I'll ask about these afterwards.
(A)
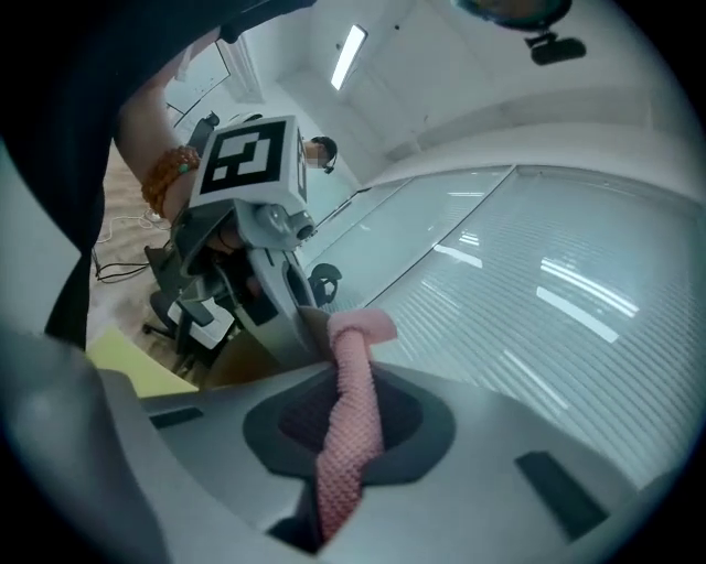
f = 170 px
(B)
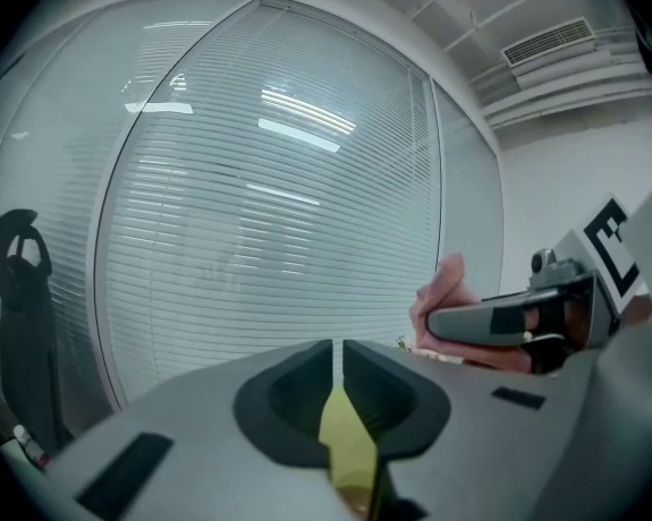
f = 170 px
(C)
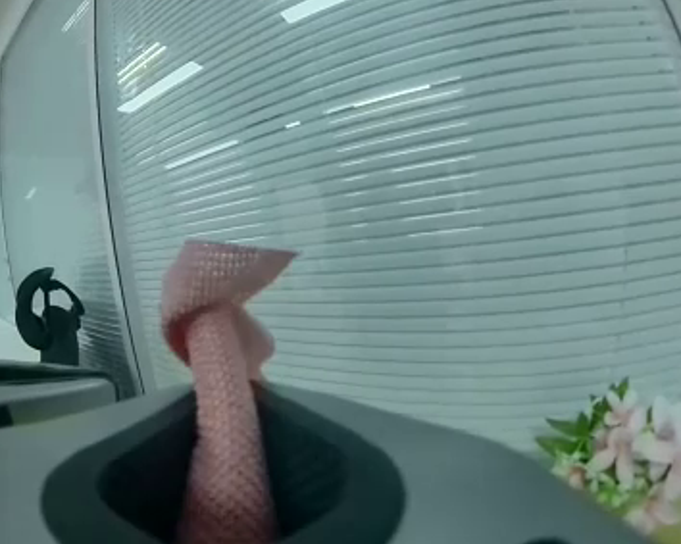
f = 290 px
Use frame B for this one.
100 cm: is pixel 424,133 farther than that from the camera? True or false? false
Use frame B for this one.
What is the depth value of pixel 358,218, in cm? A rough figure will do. 48 cm
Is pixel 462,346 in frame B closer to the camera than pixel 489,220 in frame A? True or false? true
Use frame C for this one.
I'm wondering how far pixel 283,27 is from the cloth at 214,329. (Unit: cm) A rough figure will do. 47 cm
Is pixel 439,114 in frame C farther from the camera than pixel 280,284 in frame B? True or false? false
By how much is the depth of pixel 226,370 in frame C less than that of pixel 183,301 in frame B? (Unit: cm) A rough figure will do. 22 cm
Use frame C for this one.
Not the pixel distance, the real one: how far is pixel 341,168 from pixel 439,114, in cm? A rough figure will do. 14 cm
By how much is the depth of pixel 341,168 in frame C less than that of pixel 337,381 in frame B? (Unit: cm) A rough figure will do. 6 cm
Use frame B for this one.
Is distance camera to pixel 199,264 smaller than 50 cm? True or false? true
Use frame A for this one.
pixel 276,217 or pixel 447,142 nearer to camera pixel 276,217
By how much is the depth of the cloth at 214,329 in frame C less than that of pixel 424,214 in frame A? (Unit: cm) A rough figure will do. 82 cm
